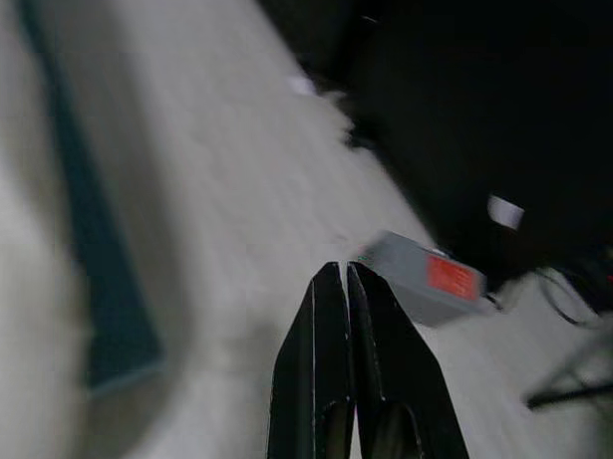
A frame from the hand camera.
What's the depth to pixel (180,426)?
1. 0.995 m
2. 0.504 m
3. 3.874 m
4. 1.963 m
2. 0.504 m
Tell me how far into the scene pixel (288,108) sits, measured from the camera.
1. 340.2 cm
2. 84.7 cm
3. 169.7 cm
2. 84.7 cm
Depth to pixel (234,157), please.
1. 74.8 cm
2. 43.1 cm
1. 74.8 cm
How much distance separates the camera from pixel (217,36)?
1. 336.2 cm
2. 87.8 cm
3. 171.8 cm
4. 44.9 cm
2. 87.8 cm
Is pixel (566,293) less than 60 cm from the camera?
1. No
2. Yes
1. No
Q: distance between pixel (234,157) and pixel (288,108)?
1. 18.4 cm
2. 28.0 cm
1. 18.4 cm
